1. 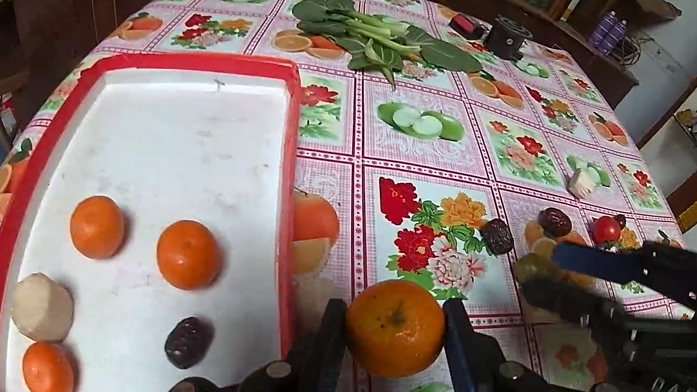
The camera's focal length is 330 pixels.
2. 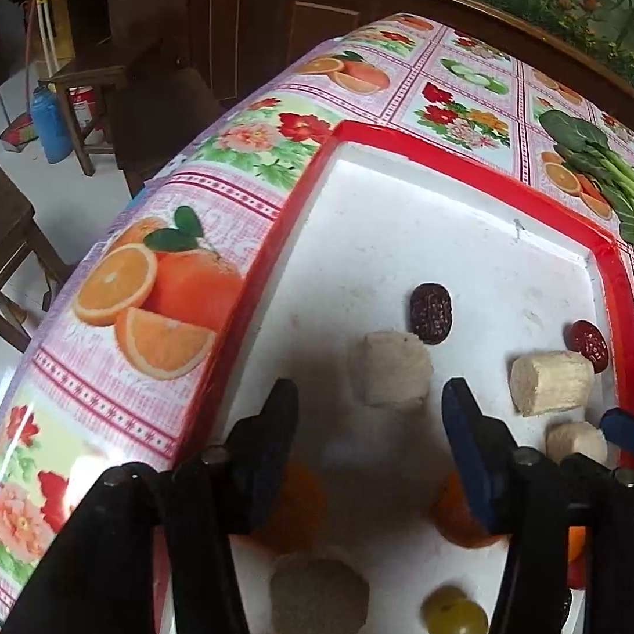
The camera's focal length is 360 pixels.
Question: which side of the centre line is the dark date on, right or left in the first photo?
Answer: left

